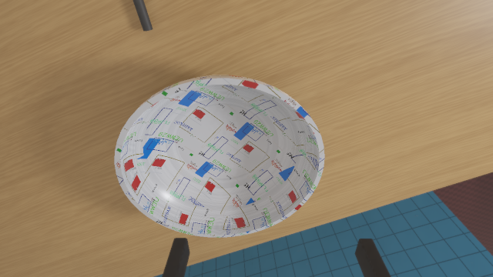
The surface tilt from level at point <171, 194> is 46°.
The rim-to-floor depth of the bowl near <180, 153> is 42 mm.
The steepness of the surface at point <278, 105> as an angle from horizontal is 46°.
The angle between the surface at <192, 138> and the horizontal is 0°.
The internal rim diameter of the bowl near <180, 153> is 158 mm.
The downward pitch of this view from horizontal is 55°.
